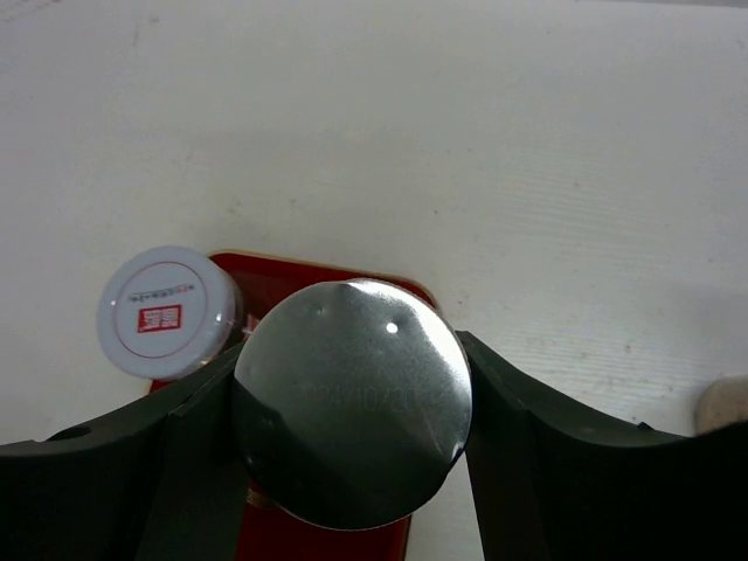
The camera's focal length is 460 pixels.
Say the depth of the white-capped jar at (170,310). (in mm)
Approx. 204 millimeters.
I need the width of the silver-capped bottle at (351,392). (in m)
Approx. 0.055 meters.
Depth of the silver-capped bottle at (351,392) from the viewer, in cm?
Approx. 10.5 centimeters.
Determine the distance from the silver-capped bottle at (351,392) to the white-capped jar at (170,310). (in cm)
Approx. 13.1 centimeters.
